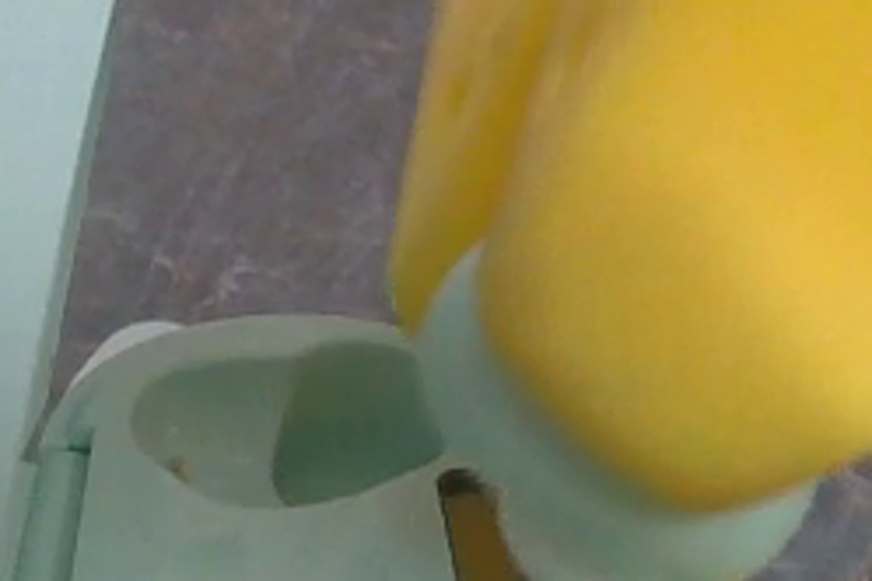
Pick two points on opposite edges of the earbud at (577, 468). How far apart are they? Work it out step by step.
True span ≈ 1.9 cm
Endpoints: (419, 362), (745, 580)
Span in pixels = √((745 − 419)² + (580 − 362)²) = 392 px
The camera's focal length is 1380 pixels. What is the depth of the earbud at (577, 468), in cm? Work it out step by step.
Distance = focal length × true span / span in pixels = 1380 × 1.9 / 392 = 6.7 cm
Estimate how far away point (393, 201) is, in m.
0.592
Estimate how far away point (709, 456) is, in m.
0.059
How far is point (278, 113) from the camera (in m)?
0.638
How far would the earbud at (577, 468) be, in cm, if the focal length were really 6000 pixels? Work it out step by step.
Distance = focal length × true span / span in pixels = 6000 × 1.9 / 392 = 29.1 cm
